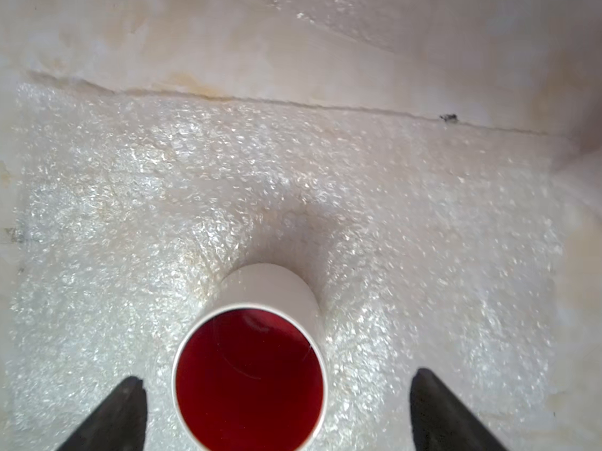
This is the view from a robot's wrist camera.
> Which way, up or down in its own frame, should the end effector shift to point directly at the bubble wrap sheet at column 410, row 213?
down
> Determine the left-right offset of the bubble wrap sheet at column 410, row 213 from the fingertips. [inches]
right by 3.6 in
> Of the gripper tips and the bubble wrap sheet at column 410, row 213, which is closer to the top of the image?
the bubble wrap sheet at column 410, row 213
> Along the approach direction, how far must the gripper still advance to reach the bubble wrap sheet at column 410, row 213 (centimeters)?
~16.0 cm
